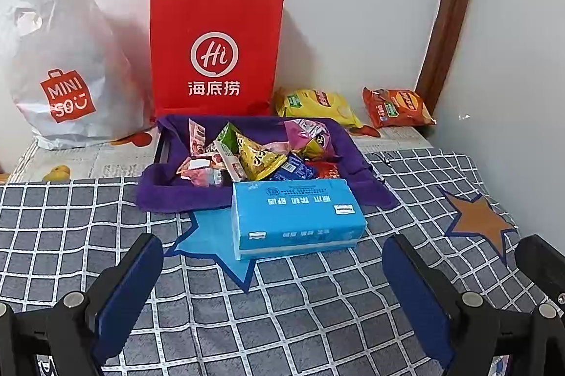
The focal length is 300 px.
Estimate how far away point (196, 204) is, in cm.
38.8
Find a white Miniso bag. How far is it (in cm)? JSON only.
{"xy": [72, 85], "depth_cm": 41.5}
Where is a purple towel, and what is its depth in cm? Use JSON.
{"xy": [162, 191], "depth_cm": 37.8}
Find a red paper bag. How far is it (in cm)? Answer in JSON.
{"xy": [214, 37], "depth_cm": 48.1}
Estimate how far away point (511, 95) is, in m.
0.500
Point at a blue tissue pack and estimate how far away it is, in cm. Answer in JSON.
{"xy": [290, 218], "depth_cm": 33.8}
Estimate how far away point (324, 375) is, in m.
0.235
